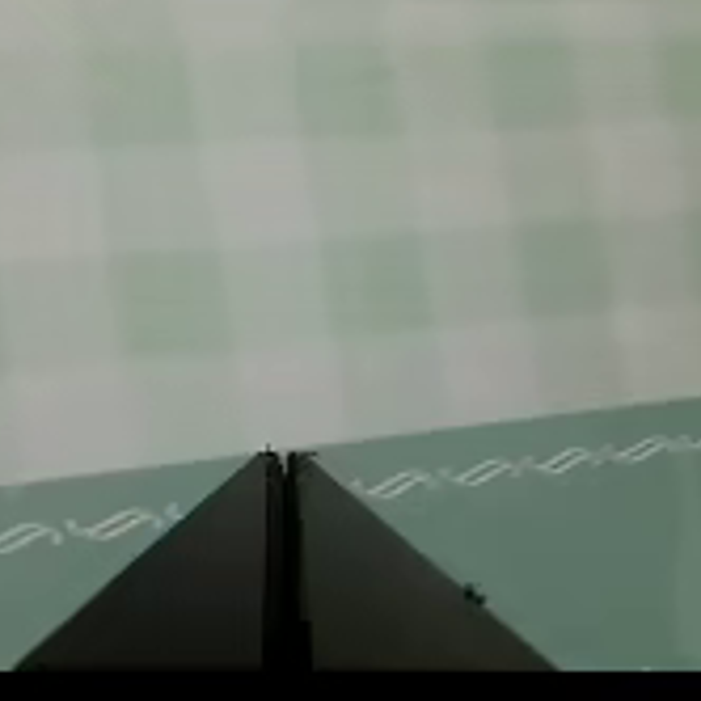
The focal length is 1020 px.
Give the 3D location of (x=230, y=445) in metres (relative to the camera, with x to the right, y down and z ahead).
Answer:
(-0.043, 0.034, 0.364)

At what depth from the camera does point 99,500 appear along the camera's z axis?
350 mm

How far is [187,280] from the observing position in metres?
0.362

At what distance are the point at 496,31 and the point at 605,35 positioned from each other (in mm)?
47

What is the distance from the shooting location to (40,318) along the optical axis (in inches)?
13.62

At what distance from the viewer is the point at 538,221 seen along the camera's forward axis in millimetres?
405

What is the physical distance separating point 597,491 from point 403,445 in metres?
0.083

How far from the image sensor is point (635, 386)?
414 mm

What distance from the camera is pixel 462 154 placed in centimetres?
39.6

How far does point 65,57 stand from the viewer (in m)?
0.352

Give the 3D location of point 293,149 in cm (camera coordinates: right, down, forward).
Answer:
(-2.1, -7.5, 37.5)

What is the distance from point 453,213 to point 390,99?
0.164 ft

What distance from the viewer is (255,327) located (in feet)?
1.209

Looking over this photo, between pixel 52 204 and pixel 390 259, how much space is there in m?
0.126

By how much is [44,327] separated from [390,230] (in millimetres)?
133

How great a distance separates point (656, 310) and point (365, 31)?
0.162 meters

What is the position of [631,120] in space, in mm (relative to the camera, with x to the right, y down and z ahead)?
(114, -94, 419)

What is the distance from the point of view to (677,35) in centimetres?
42.2
